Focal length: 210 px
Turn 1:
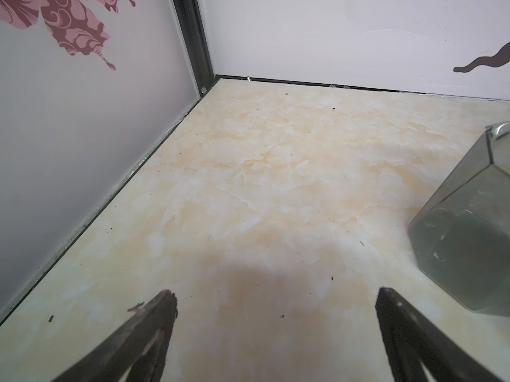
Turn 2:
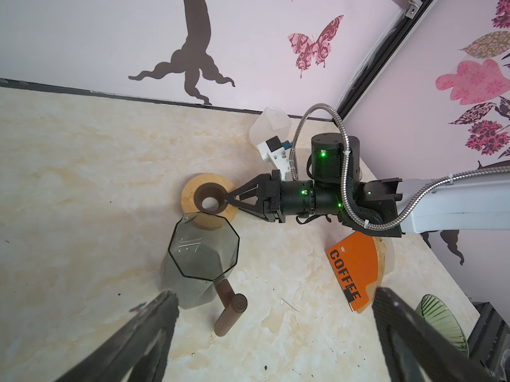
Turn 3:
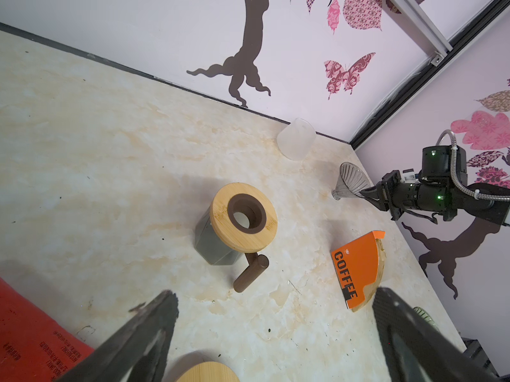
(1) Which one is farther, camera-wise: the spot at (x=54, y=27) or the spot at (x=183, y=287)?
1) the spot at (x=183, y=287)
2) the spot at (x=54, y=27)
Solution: 2) the spot at (x=54, y=27)
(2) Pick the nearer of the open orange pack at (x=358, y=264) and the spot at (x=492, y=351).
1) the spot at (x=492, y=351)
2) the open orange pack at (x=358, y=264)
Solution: 2) the open orange pack at (x=358, y=264)
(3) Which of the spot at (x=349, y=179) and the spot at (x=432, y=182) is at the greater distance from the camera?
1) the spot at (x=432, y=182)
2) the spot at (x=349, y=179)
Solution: 2) the spot at (x=349, y=179)
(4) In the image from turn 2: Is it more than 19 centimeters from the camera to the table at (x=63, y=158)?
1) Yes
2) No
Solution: 1) Yes
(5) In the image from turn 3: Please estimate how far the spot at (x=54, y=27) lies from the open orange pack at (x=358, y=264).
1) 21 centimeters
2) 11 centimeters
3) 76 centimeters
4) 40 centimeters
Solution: 3) 76 centimeters
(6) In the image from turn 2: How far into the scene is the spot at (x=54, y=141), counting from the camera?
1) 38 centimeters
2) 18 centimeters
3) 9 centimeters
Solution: 1) 38 centimeters
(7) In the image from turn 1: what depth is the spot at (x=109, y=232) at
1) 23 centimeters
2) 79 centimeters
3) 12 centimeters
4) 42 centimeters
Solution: 1) 23 centimeters
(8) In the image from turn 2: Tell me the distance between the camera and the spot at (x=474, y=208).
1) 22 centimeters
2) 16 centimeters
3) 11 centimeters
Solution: 1) 22 centimeters
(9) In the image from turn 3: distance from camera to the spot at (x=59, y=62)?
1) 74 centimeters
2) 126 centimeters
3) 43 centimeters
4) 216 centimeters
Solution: 3) 43 centimeters
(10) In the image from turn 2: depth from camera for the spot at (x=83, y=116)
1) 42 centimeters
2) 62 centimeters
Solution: 1) 42 centimeters
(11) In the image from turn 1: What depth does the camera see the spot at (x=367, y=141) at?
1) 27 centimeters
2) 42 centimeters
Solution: 1) 27 centimeters
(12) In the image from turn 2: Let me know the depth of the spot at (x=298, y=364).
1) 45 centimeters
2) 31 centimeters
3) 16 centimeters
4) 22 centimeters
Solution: 2) 31 centimeters
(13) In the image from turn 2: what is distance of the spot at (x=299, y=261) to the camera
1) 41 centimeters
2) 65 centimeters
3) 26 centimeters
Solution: 1) 41 centimeters
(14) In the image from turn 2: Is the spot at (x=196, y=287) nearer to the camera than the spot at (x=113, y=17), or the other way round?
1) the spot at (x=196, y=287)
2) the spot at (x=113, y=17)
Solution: 1) the spot at (x=196, y=287)
